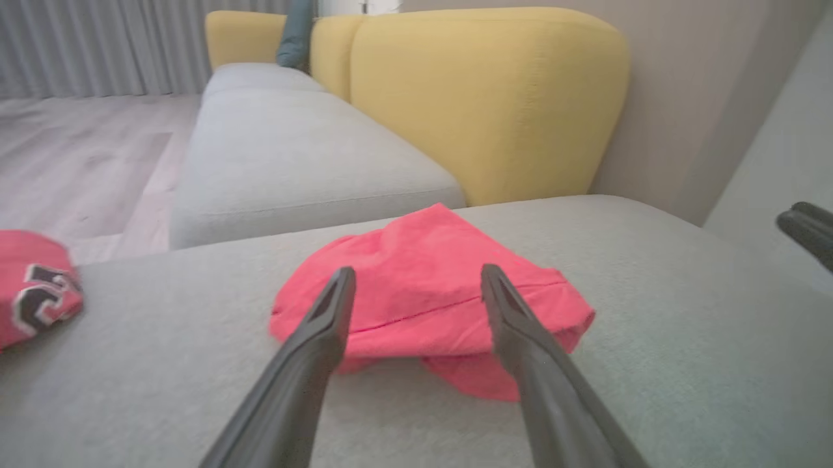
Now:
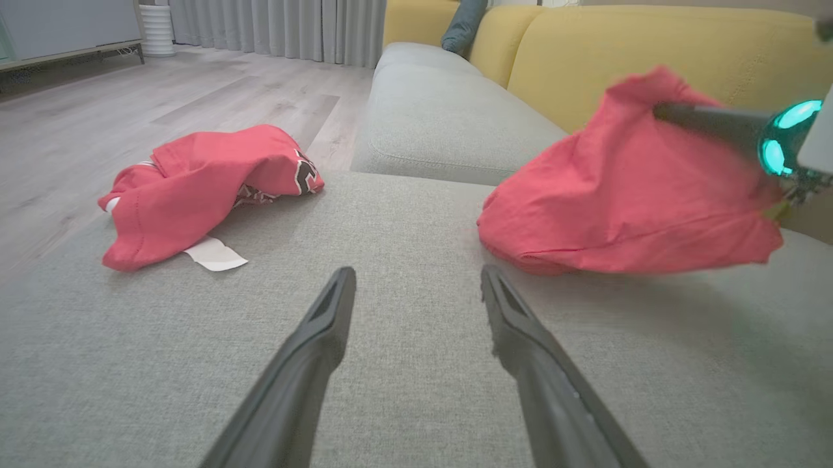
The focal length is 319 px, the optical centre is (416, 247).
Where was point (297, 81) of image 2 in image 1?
[115, 123]
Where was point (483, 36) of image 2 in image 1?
[317, 48]
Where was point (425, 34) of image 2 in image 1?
[257, 52]
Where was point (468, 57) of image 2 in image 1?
[309, 71]
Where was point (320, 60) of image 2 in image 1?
[142, 93]
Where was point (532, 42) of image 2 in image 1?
[361, 53]
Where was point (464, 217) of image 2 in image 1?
[274, 294]
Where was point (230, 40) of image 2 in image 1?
[16, 87]
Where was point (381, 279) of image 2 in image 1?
[144, 439]
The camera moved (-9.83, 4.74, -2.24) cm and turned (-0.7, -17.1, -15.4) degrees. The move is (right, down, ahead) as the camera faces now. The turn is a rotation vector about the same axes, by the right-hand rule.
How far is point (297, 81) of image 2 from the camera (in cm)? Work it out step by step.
In image 1: (115, 123)
Lens distortion: too large to triangulate
Estimated depth ≈ 242.1 cm
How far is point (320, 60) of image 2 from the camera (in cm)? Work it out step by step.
In image 1: (142, 93)
Lens distortion: too large to triangulate
Estimated depth ≈ 332.4 cm
